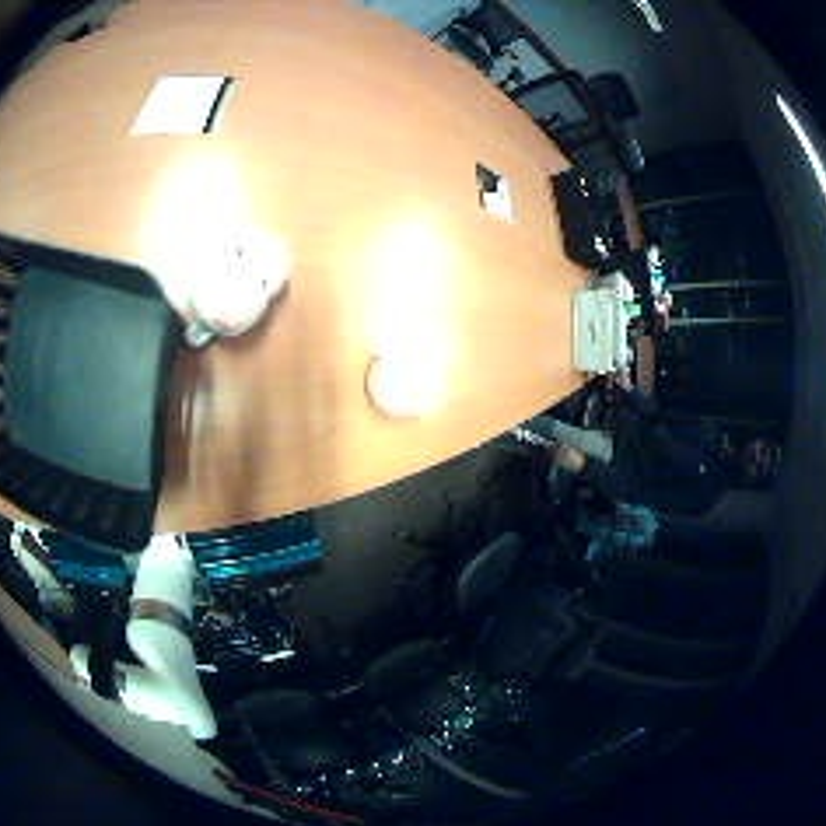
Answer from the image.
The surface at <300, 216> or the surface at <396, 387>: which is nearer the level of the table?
the surface at <300, 216>

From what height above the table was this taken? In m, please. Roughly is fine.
0.40 m

